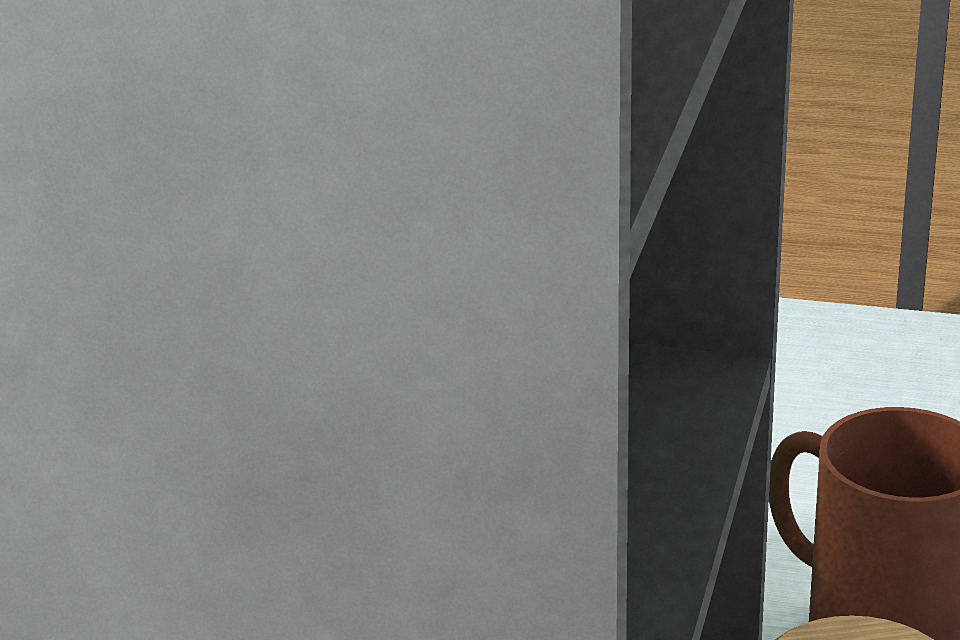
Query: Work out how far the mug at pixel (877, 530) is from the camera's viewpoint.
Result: 90.4 cm
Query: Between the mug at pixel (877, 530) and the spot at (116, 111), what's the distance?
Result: 52.4 cm
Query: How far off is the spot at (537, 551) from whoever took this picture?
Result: 49.7 cm
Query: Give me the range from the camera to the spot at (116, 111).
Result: 46.7 cm
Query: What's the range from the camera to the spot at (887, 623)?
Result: 79.0 cm
